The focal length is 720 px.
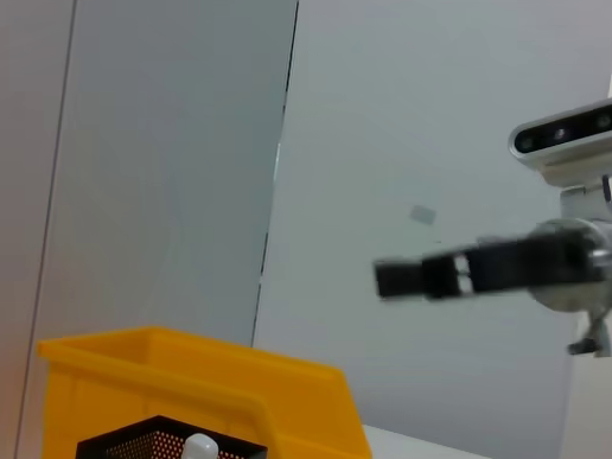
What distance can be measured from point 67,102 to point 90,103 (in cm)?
2.8

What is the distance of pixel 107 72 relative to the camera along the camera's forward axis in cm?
62.8

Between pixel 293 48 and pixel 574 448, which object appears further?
pixel 574 448

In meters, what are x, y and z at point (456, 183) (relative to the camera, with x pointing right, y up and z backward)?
(0.190, 0.059, -0.927)

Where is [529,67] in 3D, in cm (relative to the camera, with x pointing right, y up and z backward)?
(27.7, 20.2, -91.3)

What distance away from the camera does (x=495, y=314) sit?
92.0cm

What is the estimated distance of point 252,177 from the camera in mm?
900

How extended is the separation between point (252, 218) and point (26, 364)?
0.388m

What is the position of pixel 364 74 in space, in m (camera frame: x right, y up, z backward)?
(0.076, 0.203, -0.944)

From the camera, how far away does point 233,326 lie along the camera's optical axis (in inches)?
35.58

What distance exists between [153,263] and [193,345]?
14.5 cm

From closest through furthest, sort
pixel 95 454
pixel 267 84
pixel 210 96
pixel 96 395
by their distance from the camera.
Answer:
pixel 95 454 < pixel 96 395 < pixel 210 96 < pixel 267 84

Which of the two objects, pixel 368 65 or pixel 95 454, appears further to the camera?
pixel 368 65

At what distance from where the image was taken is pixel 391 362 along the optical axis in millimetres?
939

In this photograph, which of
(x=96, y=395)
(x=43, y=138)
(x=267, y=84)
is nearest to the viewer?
(x=96, y=395)

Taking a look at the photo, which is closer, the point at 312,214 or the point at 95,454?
the point at 95,454

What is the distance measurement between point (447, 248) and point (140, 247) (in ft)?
1.346

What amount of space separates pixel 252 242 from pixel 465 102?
1.062 feet

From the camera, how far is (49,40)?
562 mm

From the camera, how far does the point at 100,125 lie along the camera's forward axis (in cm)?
62.7

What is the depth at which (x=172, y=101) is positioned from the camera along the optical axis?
723mm

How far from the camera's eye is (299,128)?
0.957 meters

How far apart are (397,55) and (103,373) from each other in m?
0.608
